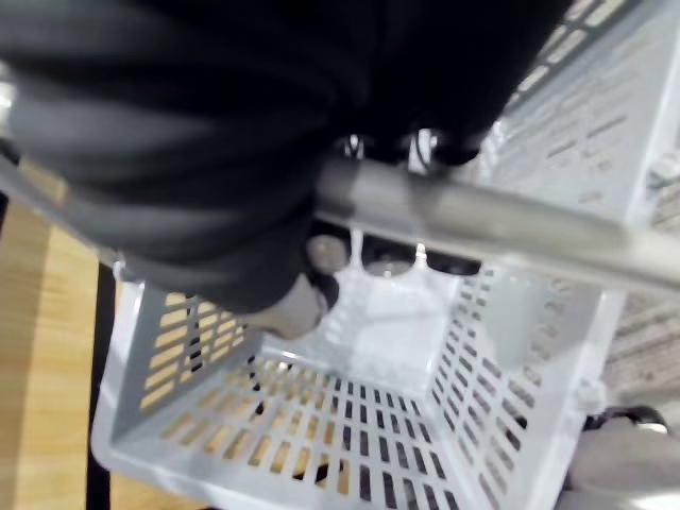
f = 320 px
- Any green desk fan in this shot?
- no, none visible
- how far away is the point at (x=499, y=223) from the camera in this shot
Use centimetres. Round it. Spell it out.
- Seven centimetres.
- What is the distance between point (x=113, y=397) and the point at (x=499, y=223), measured point to point? Use centimetres. Round it. Spell it out.
- Twenty-one centimetres.
- How far does point (x=396, y=288) lie from the point of view of this shot? Use centimetres. Round it. Spell it out.
- Thirty-five centimetres.
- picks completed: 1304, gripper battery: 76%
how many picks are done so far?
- 1304 picks
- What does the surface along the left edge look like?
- It's a yellowish-tan surface with a wood-grain look.
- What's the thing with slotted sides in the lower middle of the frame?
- a plastic basket
